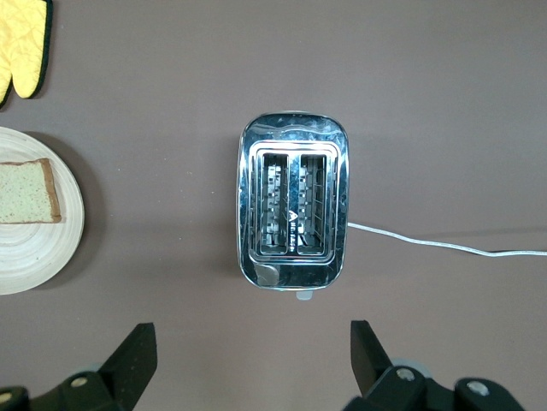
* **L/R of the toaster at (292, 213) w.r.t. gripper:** Right.
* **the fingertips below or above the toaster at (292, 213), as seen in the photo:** Below.
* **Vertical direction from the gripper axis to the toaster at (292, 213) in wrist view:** Up.
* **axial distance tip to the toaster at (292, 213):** 30 cm.
